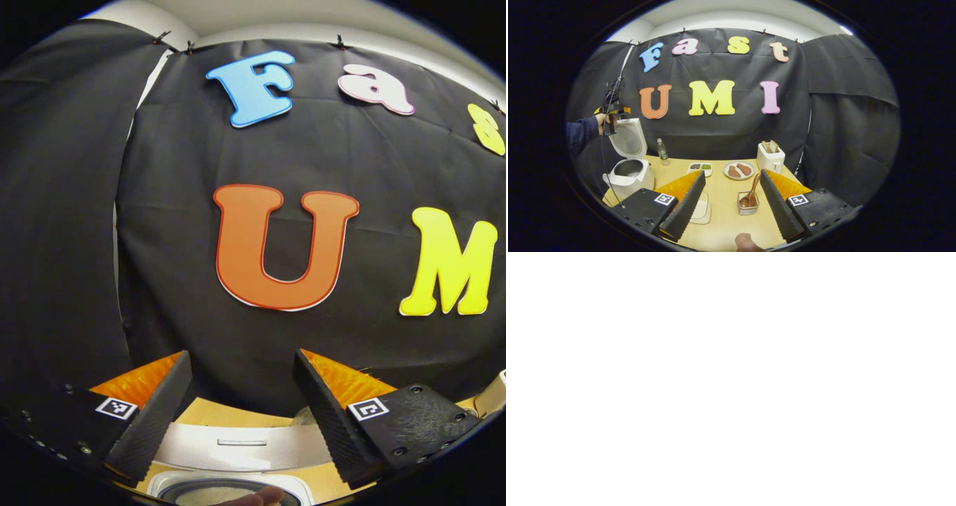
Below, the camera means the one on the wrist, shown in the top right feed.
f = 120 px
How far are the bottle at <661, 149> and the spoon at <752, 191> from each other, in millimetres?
631 millimetres
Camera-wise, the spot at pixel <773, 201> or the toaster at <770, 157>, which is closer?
The spot at pixel <773, 201>
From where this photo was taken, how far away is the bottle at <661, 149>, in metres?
0.641 metres
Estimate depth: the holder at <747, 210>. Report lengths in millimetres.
306 millimetres
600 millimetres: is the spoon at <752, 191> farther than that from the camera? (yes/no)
No
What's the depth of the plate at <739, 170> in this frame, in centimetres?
68.0 centimetres
